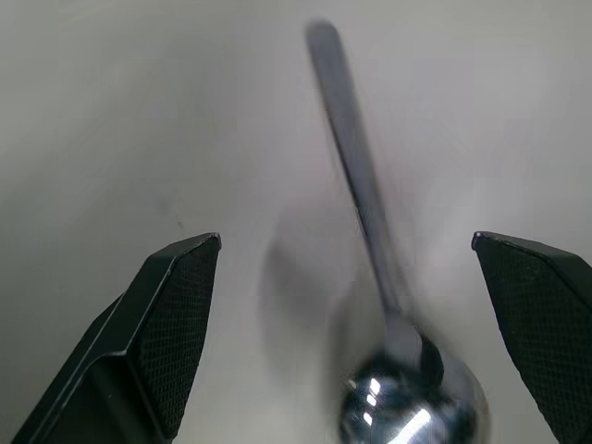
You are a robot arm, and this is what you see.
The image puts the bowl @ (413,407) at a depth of 98 mm.
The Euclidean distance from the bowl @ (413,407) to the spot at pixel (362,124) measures 98 mm.
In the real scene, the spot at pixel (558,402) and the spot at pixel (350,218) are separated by 77 mm, point to point.
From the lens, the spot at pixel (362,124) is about 140 mm away.
